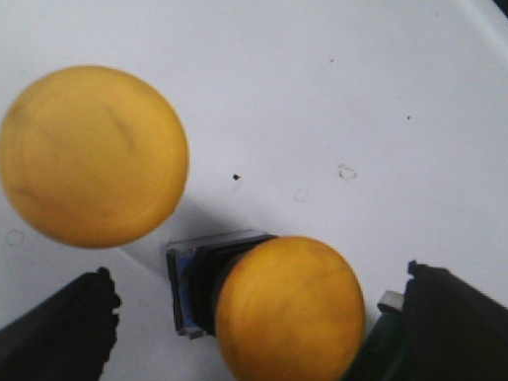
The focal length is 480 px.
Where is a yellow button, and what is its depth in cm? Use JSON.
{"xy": [94, 155], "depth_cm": 9.9}
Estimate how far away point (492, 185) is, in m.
0.23
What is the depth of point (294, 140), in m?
0.20
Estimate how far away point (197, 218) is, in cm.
18.2
